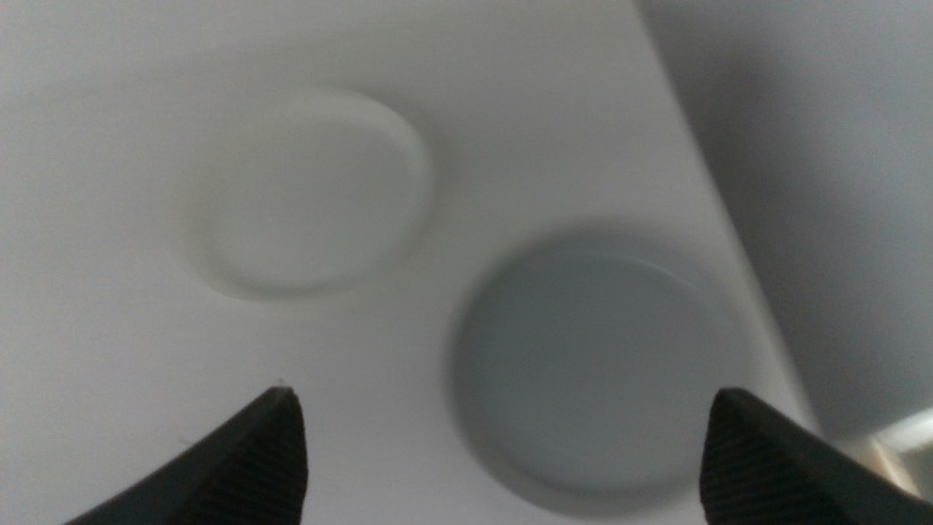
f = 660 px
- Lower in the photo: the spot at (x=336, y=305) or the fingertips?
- the fingertips
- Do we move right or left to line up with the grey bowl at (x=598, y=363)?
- right
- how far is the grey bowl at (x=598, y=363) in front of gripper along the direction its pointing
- 269mm
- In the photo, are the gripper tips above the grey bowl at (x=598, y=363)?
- no
